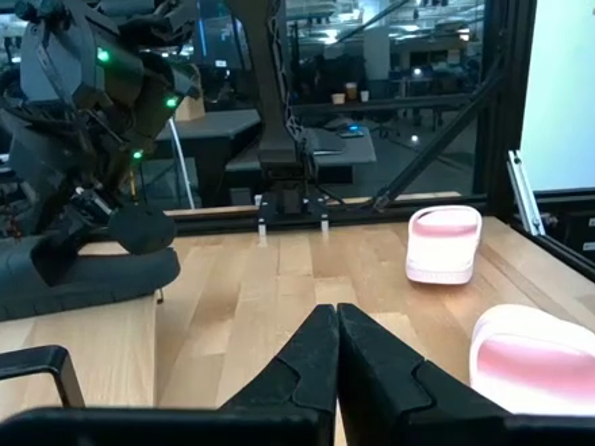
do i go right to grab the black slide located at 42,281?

No.

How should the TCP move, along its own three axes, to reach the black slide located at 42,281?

Left: 244 mm, down: 110 mm and forward: 268 mm.

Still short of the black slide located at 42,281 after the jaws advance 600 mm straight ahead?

No.

